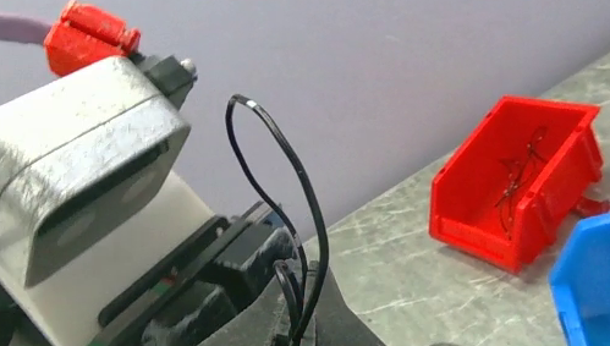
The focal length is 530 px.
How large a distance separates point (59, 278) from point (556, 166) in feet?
1.547

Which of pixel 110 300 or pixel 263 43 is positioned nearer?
pixel 110 300

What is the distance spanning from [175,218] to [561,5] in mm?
725

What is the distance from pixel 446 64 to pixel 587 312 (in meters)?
0.389

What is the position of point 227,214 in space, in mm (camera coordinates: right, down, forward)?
(-107, 59, 743)

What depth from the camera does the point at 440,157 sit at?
750 mm

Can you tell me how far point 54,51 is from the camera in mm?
130

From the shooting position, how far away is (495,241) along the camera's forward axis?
515 millimetres

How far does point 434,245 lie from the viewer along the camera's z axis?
2.024 ft

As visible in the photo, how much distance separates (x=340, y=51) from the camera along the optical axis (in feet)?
2.227

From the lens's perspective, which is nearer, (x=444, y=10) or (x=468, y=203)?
(x=468, y=203)

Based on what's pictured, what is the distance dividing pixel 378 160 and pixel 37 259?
26.22 inches

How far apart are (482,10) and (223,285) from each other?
65.2 cm

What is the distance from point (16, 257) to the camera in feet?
0.381

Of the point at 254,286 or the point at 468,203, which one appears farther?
the point at 468,203

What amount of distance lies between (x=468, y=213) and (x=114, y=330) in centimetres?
52.3

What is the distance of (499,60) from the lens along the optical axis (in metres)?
0.738

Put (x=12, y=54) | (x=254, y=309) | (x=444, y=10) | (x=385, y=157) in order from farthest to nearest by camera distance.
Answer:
(x=385, y=157) → (x=444, y=10) → (x=12, y=54) → (x=254, y=309)

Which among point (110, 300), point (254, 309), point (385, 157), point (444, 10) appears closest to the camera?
point (254, 309)

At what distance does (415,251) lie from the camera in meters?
0.625

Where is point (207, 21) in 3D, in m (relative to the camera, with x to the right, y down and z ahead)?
(-0.112, -0.173, 0.624)

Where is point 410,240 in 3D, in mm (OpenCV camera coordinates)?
(129, 83, 643)

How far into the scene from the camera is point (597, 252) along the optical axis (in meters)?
0.404
